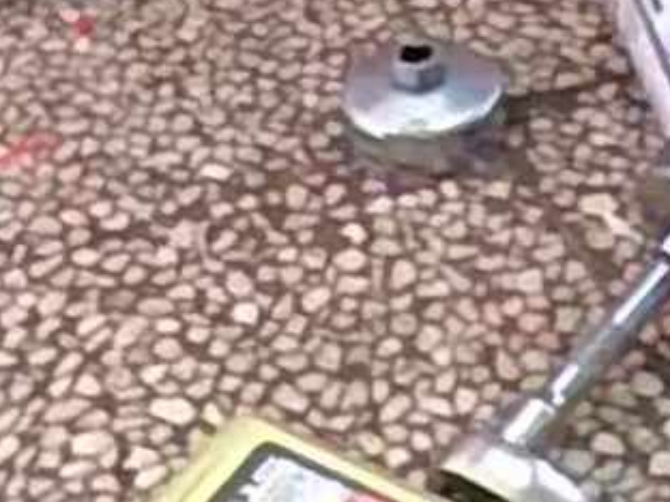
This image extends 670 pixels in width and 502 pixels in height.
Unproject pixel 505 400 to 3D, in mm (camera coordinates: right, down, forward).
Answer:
(68, 59, 640)

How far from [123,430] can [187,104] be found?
20.3cm

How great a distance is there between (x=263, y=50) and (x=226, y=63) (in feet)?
0.065

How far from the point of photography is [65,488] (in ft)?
2.092

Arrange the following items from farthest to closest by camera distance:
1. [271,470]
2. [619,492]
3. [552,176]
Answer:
[552,176]
[619,492]
[271,470]

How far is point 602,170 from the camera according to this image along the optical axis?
29.00 inches

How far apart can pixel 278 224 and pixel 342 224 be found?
2.9cm

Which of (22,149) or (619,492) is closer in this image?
(619,492)

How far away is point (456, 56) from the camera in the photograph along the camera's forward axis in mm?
757

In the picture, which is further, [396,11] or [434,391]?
[396,11]

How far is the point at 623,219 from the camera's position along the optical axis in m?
0.709

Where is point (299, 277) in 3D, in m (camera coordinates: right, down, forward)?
(-0.015, 0.012, 0.707)

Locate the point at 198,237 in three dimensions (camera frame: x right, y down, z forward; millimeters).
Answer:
(-60, -6, 733)

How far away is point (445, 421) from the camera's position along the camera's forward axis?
0.635 meters

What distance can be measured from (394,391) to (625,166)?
0.168 metres

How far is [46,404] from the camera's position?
2.208 feet

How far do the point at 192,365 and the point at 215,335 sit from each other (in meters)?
0.018

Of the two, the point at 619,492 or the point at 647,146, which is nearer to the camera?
the point at 619,492

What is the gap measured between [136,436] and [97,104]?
0.217m

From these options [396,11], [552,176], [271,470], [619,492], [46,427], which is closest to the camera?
[271,470]

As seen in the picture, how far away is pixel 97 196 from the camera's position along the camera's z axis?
2.485 ft

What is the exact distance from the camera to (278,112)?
788mm

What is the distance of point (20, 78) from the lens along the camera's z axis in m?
0.834
